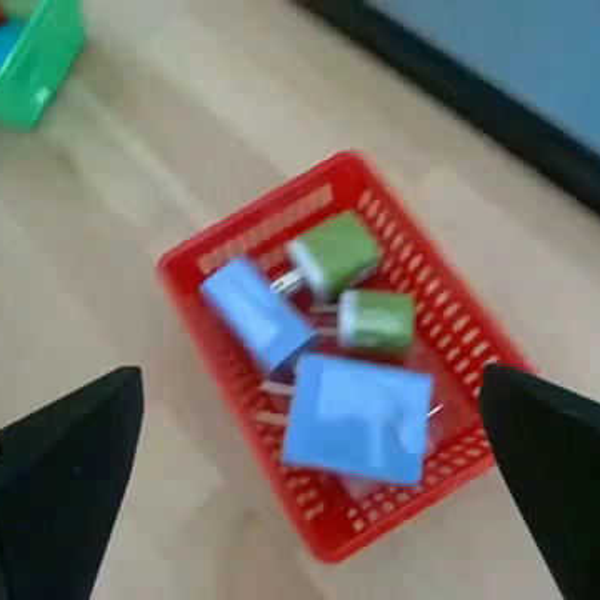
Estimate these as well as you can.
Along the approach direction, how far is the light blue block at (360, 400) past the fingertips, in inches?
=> 3.8 inches
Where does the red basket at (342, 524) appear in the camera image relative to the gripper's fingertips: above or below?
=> below
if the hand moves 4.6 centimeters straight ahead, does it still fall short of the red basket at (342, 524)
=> yes
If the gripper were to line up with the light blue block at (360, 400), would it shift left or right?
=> right
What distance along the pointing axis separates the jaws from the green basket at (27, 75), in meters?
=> 0.272 meters
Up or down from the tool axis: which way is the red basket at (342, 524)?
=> down
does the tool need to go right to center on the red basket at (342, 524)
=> yes
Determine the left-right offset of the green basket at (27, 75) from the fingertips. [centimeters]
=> left by 16.4 centimeters
